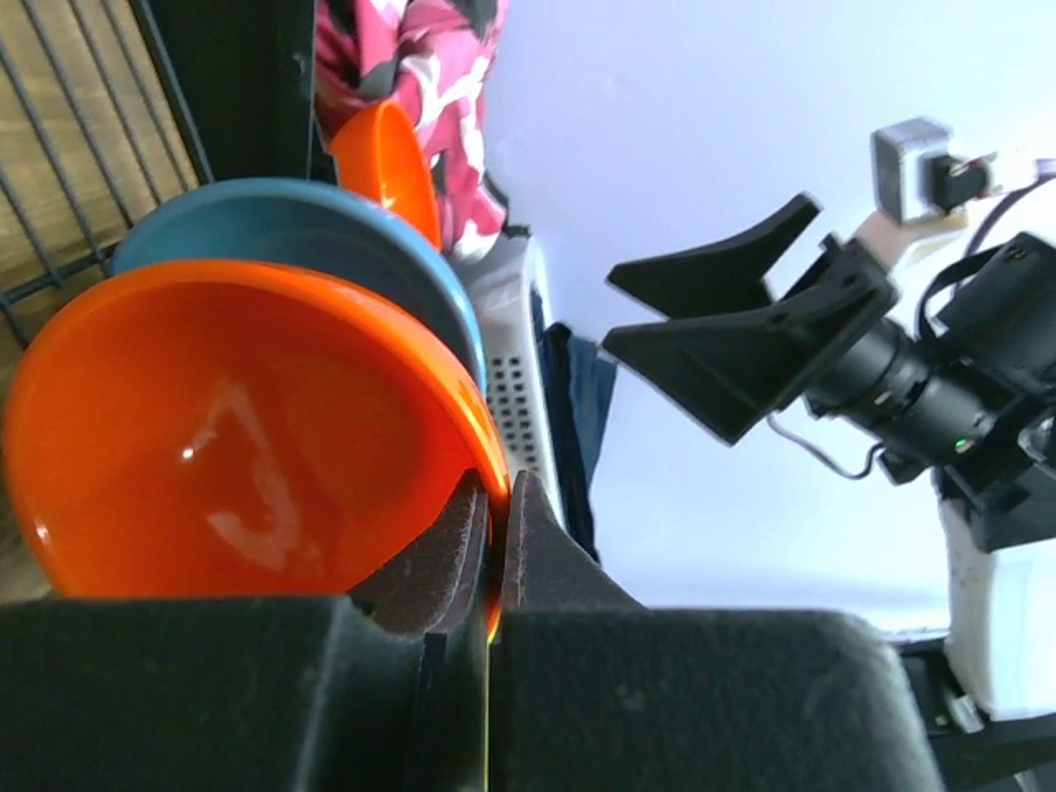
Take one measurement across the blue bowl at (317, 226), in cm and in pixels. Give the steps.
Real size: about 8.7 cm
Edge pixels: (156, 208), (471, 309)
Apparent size = sqrt((471 - 156)^2 + (309 - 208)^2) = 331 px
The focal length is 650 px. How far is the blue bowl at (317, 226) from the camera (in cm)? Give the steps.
Distance from the camera = focal length * real size / apparent size = 650 * 8.7 / 331 = 17.1 cm
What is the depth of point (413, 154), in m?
0.409
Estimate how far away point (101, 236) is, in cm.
21.1
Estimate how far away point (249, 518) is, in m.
0.169
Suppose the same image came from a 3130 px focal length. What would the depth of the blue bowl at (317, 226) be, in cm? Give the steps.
Distance from the camera = focal length * real size / apparent size = 3130 * 8.7 / 331 = 82.3 cm
